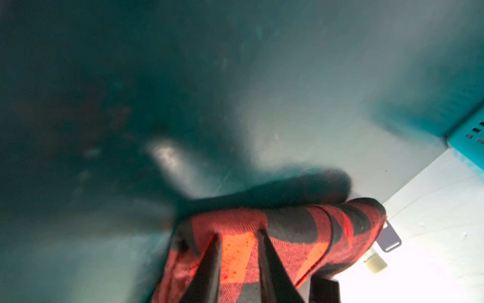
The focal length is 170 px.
the plaid cloth @ (321,237) distance along gripper axis: 2.1 cm.
required lateral move for the plaid cloth @ (321,237): Right.
